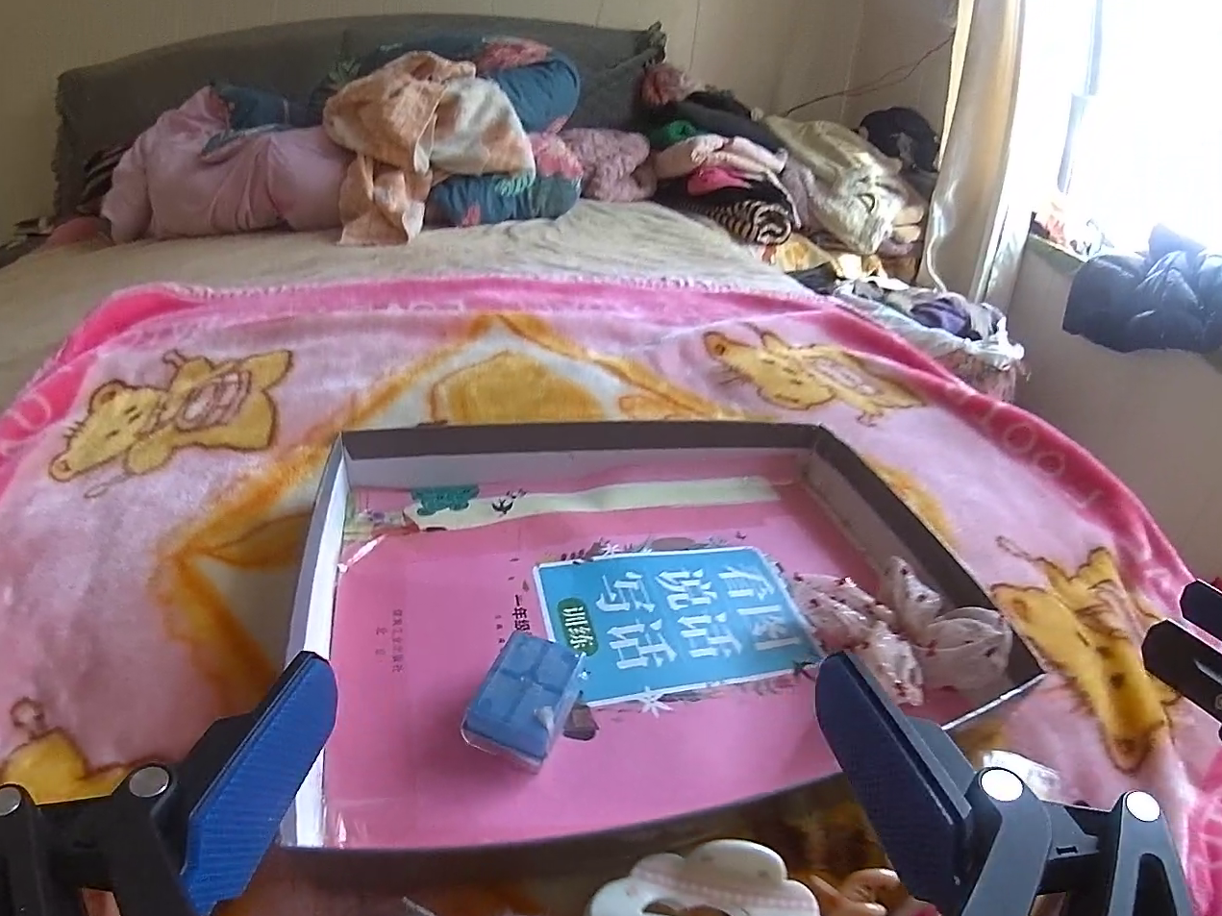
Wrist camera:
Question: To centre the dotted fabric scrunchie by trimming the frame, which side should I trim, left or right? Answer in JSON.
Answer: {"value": "left"}

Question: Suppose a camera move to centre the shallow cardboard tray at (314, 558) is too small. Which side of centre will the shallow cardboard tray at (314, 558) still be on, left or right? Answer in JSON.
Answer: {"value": "left"}

